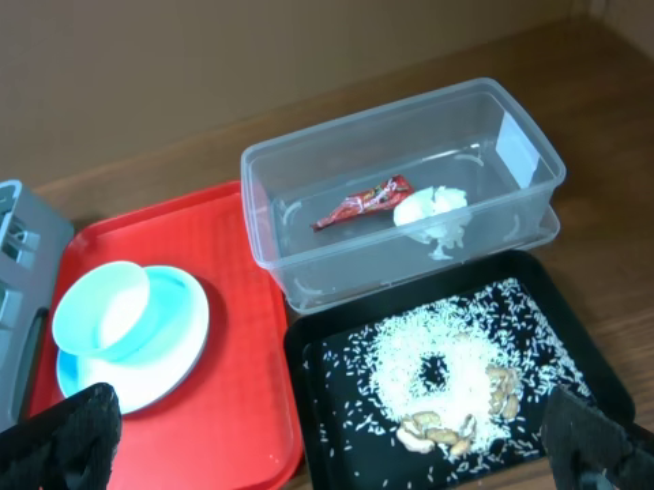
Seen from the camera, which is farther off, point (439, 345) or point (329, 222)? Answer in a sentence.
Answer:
Point (329, 222) is further.
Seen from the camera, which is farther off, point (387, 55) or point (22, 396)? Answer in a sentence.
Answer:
Point (387, 55) is further.
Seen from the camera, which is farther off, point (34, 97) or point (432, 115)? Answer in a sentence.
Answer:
Point (34, 97) is further.
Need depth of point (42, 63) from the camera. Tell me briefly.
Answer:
About 60.7 centimetres.
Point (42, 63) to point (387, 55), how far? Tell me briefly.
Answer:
Best guess: 50.1 centimetres.
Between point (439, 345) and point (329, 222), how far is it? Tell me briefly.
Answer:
Straight line: 20.0 centimetres.
